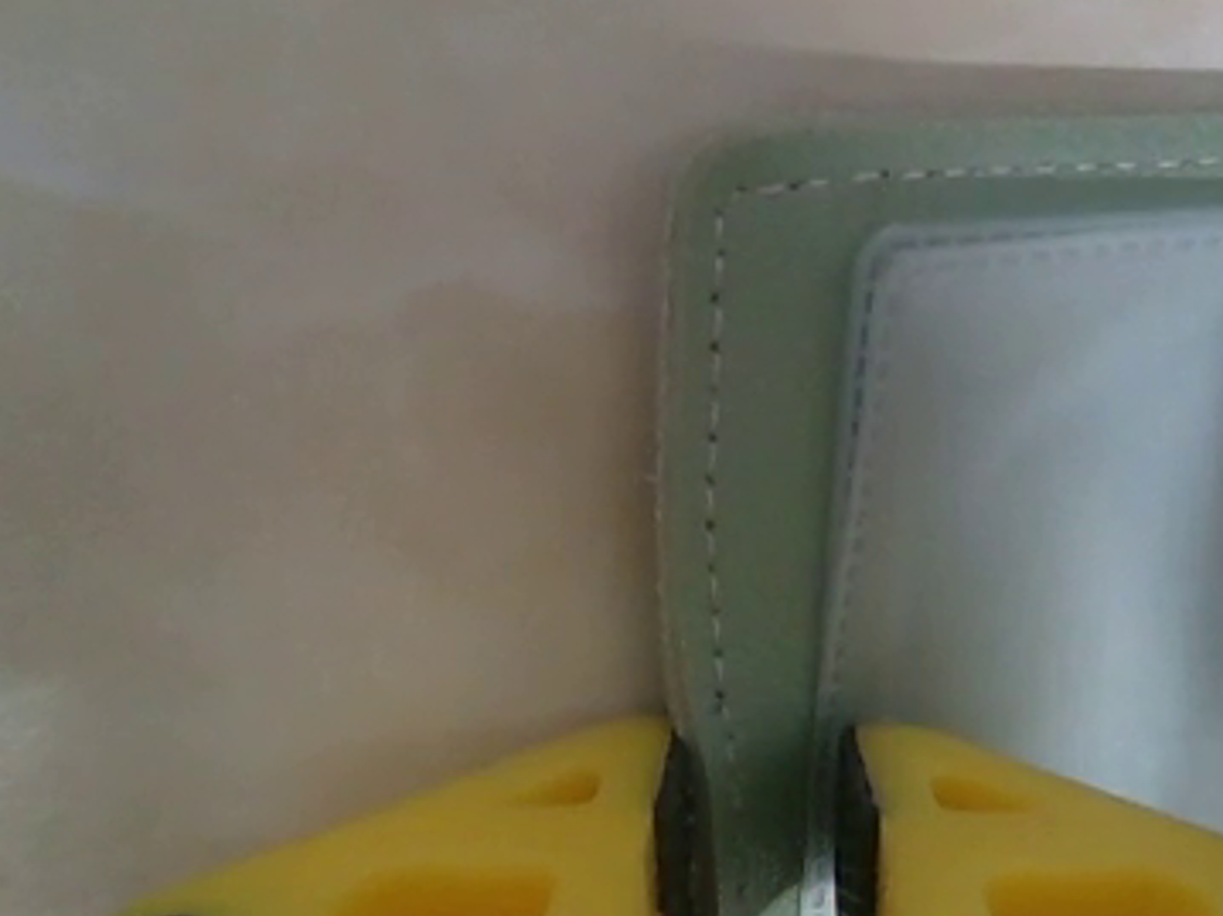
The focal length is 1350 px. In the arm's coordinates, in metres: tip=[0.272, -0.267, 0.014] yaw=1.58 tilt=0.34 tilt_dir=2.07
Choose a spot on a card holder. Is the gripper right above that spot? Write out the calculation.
Card holder: pixel (757, 321)
Where the gripper would land: (772, 786)
Error right in the image ≈ -0.002 m
Error up in the image ≈ 0.034 m
Image right, in the arm's axes = (cos(yaw), sin(yaw)) = (cos(1.58), sin(1.58)) = (-0.009, 1.000)
Image up, in the arm's axes = (-sin(yaw), cos(yaw)) = (-1.000, -0.009)
Move = error right × image right + error up × image up = -0.002 × (-0.009, 1.000) + 0.034 × (-1.000, -0.009) = (-0.034, -0.002) m
Target = tip + move = (0.272, -0.267) + (-0.034, -0.002) = (0.238, -0.269) m
Length of the move = √((-0.034)² + (-0.002)²) = 0.034 m
Lined up (within 0.02 m)? 0.034 ≥ 0.02, so no
